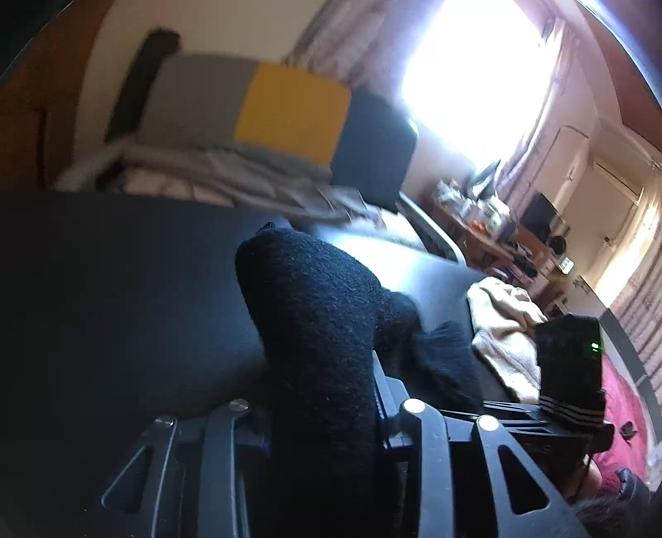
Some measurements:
Point (346, 222) appears at a camera distance of 733 millimeters.
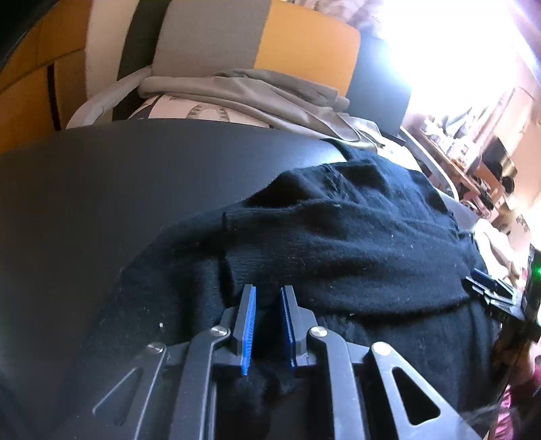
Point (288, 254) appears at a camera distance of 127 millimeters.
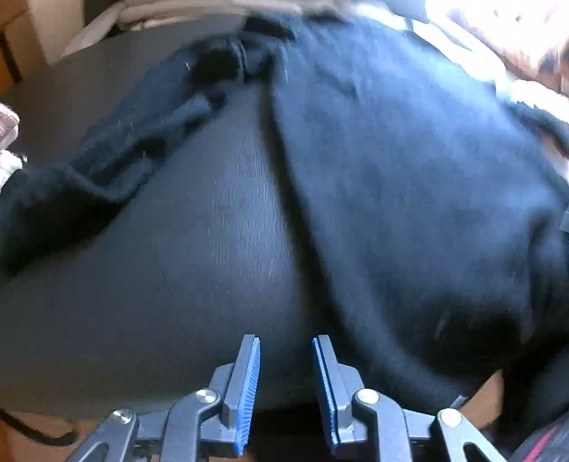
Point (415, 152) appears at a camera distance of 201 millimeters.
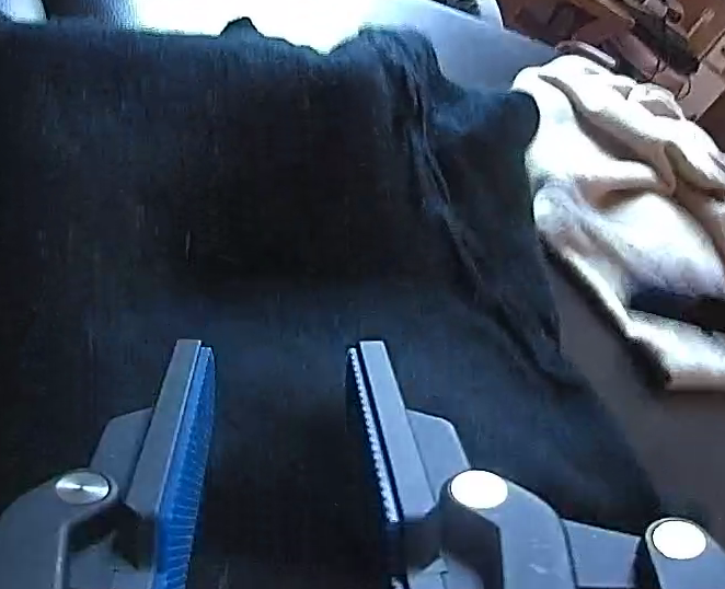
Point (266, 182) appears at a camera distance of 179 millimeters.
